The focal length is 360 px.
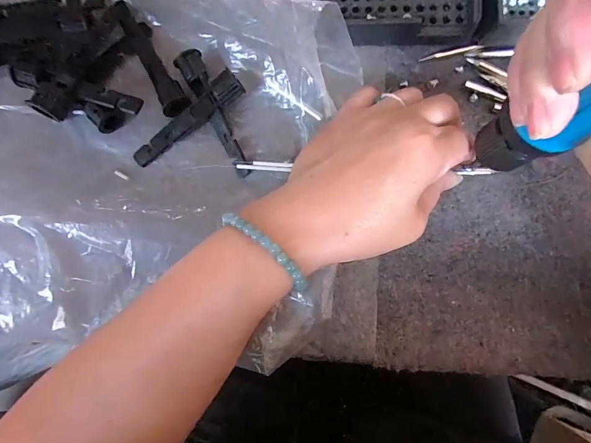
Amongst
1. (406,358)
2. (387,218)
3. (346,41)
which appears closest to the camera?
(387,218)

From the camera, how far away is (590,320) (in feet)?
0.743

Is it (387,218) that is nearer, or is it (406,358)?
(387,218)

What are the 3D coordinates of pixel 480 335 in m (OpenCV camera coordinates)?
(0.115, 0.071, 0.222)

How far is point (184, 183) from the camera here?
233 millimetres

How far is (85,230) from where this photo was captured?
213 millimetres

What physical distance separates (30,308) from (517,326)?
30.3 cm

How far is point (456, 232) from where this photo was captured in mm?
227

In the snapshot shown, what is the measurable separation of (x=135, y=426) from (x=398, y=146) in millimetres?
192

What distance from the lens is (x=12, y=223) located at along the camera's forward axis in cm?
20.2

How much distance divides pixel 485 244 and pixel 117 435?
23.3 cm

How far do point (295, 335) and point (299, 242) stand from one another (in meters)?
0.085

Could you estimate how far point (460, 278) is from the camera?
0.225 metres

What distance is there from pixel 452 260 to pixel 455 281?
0.013 meters

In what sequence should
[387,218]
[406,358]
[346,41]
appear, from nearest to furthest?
[387,218] → [346,41] → [406,358]

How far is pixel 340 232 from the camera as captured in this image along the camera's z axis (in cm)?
16.8

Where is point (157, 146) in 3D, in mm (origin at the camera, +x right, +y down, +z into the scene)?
(-89, -49, 232)

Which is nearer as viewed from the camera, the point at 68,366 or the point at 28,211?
the point at 68,366

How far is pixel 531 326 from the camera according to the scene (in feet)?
0.743

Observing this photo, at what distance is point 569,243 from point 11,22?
37.9cm

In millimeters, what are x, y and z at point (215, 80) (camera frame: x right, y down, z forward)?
(-52, -91, 232)

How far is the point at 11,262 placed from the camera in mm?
206
